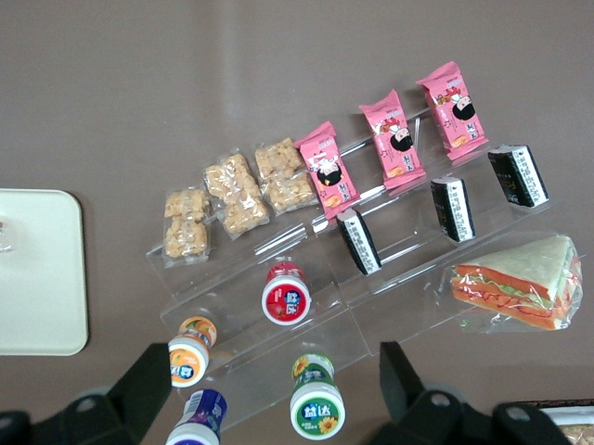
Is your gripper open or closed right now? Open
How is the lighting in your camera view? Fairly even and a bit dim
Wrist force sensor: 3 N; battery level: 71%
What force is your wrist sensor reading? 3 N
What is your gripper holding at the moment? The gripper isn't holding anything.
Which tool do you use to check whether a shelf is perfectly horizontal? A spirit level
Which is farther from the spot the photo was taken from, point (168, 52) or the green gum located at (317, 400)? Point (168, 52)
